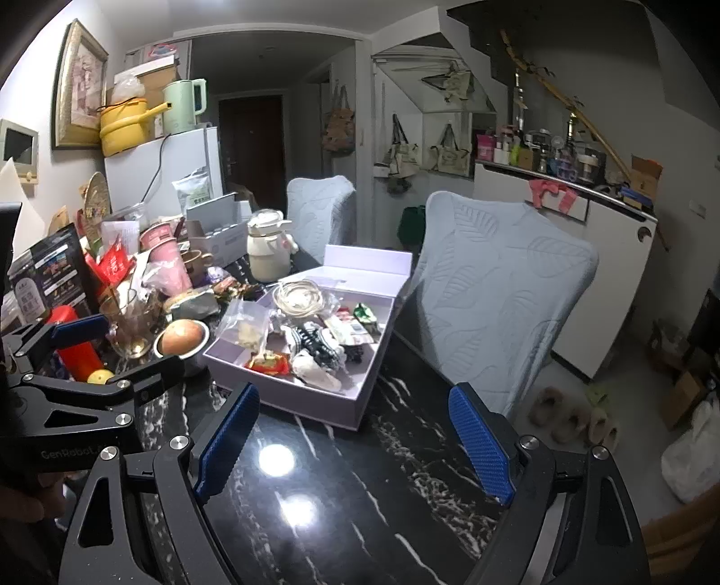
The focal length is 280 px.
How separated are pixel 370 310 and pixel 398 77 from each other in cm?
220.8

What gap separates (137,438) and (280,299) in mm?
367

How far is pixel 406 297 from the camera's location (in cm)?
73.3

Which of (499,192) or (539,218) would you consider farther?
(499,192)

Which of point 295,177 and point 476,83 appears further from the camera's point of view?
point 295,177

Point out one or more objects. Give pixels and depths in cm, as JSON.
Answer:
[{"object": "striped black-and-white sock", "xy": [317, 344], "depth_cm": 36.2}, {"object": "open white box", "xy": [311, 405], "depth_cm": 30.6}]

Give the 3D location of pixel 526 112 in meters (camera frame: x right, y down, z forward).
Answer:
(1.173, -1.335, 1.270)

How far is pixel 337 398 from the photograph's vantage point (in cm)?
28.5

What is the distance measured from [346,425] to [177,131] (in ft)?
3.882

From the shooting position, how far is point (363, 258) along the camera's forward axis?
67.6 cm

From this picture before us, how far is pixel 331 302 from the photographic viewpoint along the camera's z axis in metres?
0.432

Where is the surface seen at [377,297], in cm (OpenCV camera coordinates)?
(3.7, -1.6, 46.0)

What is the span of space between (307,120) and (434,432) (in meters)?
3.600

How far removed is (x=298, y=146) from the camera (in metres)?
3.182

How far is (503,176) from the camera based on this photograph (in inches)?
52.07

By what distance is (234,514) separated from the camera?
0.208m

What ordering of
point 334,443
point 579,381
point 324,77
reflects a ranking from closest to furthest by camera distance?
point 334,443 < point 579,381 < point 324,77

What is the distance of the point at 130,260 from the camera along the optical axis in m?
0.474
